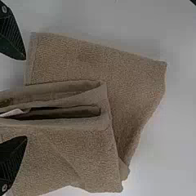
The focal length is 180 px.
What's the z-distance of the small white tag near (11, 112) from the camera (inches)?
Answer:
8.0 inches
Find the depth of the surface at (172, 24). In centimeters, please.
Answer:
23.0 centimeters
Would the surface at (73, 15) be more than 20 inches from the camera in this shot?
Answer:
no
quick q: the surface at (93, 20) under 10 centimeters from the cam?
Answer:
no
